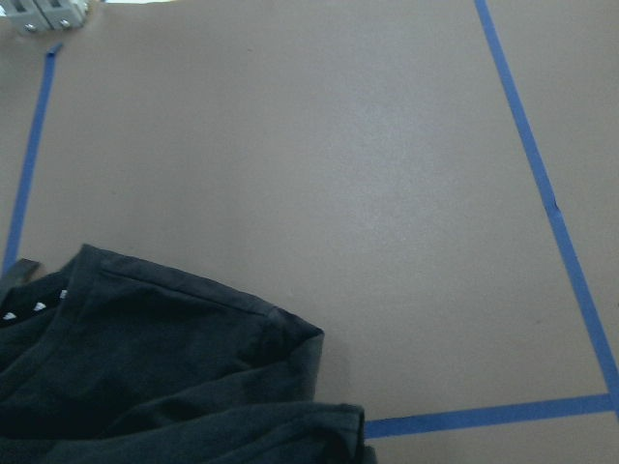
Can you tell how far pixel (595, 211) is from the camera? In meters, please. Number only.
0.321
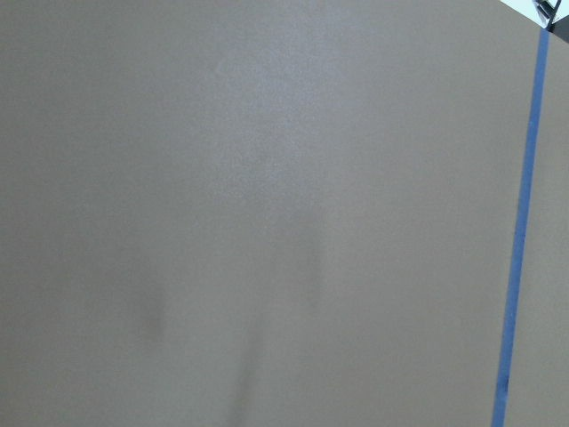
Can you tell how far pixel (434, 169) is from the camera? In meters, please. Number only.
0.265
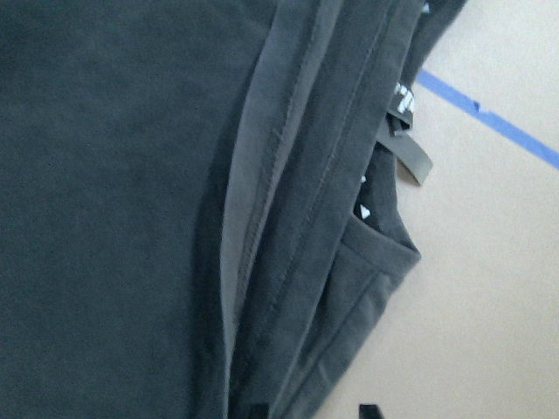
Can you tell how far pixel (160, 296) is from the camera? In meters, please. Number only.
0.182
